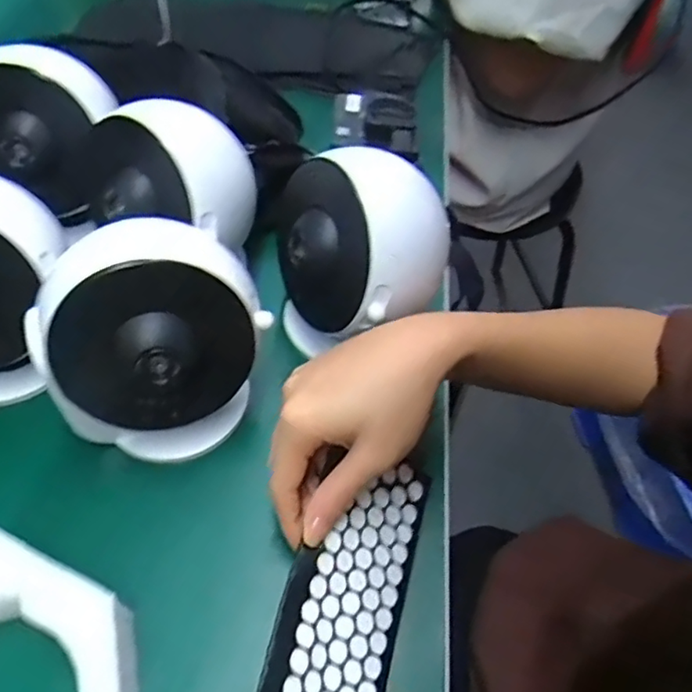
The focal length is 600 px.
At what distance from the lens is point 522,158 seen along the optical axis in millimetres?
844

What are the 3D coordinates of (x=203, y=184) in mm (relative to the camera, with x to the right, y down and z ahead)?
(-81, -92, 339)

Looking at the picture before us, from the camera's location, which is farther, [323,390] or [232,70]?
[232,70]

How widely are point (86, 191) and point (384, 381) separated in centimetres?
25.5

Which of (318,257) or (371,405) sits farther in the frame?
(318,257)

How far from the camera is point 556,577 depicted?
0.424 metres

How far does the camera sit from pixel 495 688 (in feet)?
1.243

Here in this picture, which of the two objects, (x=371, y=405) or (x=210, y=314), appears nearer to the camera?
(x=371, y=405)

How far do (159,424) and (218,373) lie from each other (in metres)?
0.042

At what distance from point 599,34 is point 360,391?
58.5 centimetres

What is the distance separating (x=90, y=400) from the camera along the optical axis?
295mm

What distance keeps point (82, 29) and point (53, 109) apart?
18.34 inches

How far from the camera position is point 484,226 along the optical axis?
895mm

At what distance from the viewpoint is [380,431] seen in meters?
0.263

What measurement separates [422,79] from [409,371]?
0.427 metres

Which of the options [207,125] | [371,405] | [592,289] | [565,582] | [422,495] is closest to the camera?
[371,405]

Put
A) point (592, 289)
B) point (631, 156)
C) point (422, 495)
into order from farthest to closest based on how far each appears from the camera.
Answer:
point (592, 289)
point (631, 156)
point (422, 495)

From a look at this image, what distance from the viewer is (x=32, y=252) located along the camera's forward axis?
0.308m

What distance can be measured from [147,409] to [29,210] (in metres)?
0.133

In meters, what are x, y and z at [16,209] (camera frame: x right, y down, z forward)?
(-0.177, -0.073, 0.320)

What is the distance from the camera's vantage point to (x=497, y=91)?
0.694m

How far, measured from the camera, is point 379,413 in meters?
0.261

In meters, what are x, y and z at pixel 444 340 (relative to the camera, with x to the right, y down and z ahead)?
(0.045, -0.002, 0.271)
